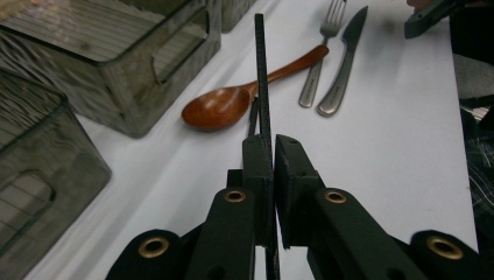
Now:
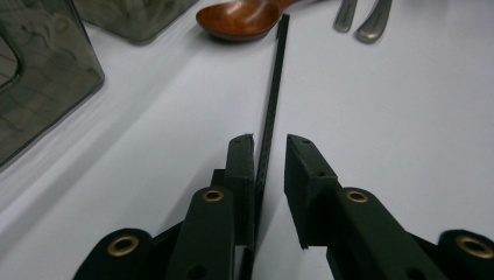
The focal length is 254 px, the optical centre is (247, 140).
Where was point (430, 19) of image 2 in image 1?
[383, 85]
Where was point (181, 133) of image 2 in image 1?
[171, 218]
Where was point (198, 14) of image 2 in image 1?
[183, 111]
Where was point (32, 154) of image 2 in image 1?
[59, 245]
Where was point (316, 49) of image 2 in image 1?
[282, 127]
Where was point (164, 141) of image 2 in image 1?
[158, 226]
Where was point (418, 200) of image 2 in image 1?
hidden
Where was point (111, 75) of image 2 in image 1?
[116, 168]
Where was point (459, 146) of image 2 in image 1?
[397, 211]
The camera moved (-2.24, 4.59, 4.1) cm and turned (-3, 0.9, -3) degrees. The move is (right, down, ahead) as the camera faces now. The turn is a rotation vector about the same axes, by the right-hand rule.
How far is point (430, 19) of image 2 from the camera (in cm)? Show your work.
In image 1: (383, 85)
Lens distortion: small
With the camera's turn undone = (383, 85) rotated by (3, -0.9, 3) degrees = (383, 79)
Disparity in y = 79 − 19 = 60 px
Pixels from centre = 79 − 140 = -61 px
Depth = (focal length × move down − pixels from centre × move ahead) ÷ disparity = (254 × 4.59 − (-61) × 4.1) ÷ 60 = (1165.86 − (-250.1)) ÷ 60 = 1415.96 ÷ 60 = 23.6 cm
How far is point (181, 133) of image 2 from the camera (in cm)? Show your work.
In image 1: (171, 218)
Lens distortion: small
With the camera's turn undone = (171, 218) rotated by (3, -0.9, 3) degrees = (164, 200)
Disparity in y = 200 − 133 = 67 px
Pixels from centre = 200 − 140 = 60 px
Depth = (focal length × move down − pixels from centre × move ahead) ÷ disparity = (254 × 4.59 − 60 × 4.1) ÷ 67 = (1165.86 − 246) ÷ 67 = 919.86 ÷ 67 = 13.7 cm
